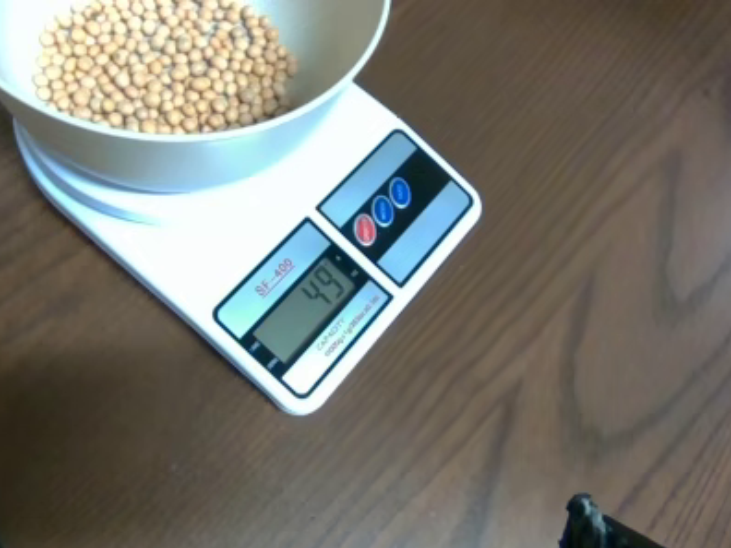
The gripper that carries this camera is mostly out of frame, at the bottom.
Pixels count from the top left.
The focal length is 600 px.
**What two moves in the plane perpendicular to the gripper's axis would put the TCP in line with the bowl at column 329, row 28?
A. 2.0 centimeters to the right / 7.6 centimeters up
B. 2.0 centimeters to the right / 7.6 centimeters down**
A.

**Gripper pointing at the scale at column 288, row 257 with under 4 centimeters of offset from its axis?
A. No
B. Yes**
B.

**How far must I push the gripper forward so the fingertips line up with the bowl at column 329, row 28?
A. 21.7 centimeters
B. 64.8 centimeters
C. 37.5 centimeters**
A.

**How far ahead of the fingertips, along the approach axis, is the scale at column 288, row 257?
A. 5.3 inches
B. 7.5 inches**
B.

